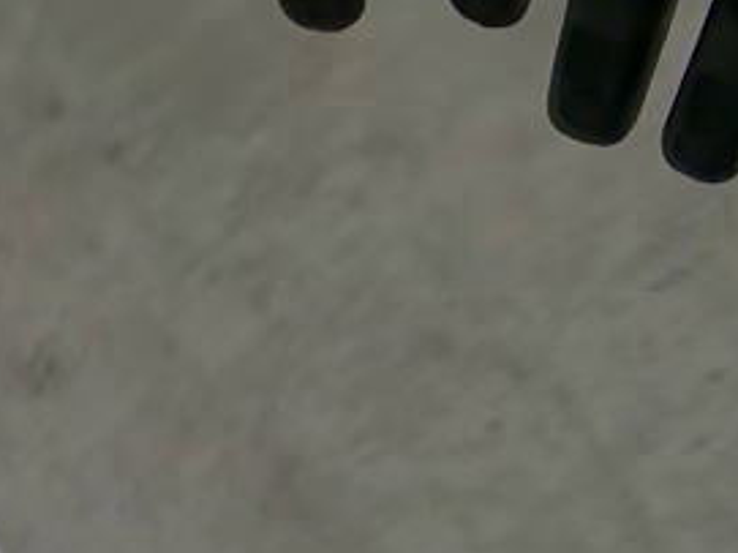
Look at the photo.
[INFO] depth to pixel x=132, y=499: 555 mm
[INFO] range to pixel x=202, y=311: 555 mm
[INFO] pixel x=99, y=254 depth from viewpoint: 561 mm
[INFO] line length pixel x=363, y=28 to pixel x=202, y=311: 163 mm
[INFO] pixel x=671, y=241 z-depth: 538 mm
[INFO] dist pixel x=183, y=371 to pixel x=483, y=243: 166 mm
